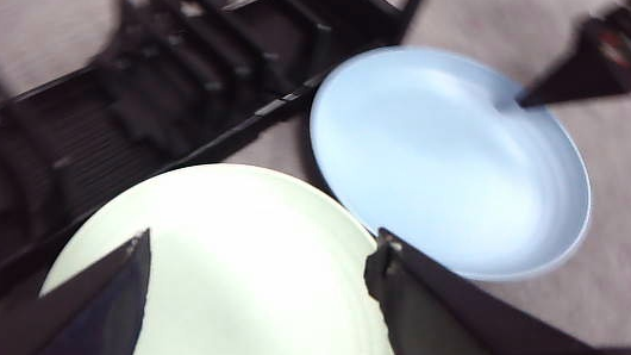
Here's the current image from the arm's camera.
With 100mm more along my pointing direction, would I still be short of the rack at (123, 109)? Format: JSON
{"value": true}
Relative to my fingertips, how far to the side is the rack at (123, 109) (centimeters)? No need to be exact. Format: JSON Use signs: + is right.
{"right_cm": -10}
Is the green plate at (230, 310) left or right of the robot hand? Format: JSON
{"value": "left"}
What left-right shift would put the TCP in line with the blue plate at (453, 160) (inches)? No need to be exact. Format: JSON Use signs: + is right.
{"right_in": 6}
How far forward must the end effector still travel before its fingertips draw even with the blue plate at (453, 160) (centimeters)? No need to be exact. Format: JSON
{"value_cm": 27}
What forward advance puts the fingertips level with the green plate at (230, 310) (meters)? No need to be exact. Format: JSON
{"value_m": 0.15}
